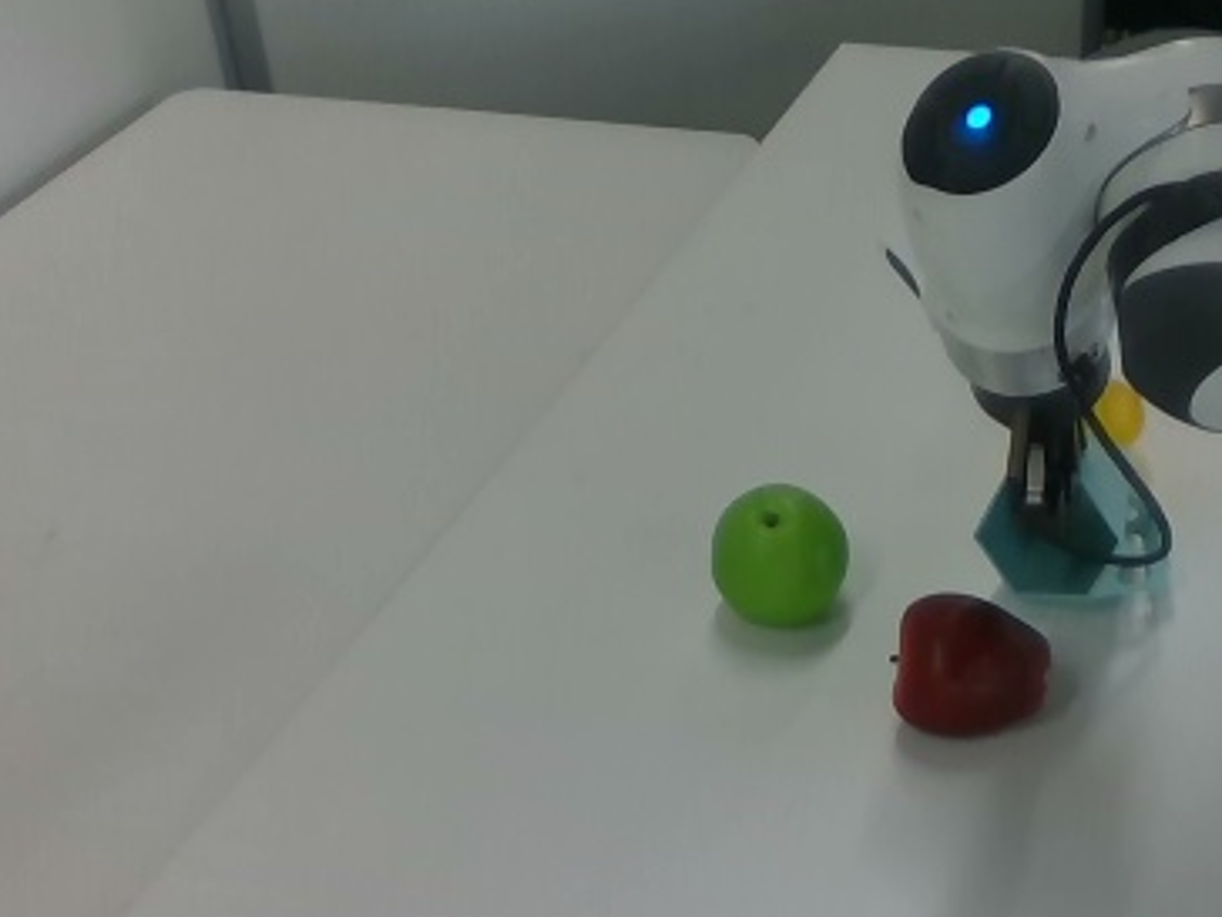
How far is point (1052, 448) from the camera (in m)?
1.071
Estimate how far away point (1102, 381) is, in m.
1.047
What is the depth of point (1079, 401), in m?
1.038
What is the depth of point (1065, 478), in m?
1.125
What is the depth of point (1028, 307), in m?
0.932
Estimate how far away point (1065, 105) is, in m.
0.857
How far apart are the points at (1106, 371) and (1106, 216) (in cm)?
16.1
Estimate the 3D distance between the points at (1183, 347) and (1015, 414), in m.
0.197
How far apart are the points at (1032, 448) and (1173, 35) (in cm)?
24.4
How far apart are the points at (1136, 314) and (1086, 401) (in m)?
0.175
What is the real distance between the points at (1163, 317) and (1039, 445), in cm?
22.0
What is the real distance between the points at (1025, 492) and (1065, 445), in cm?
4.1
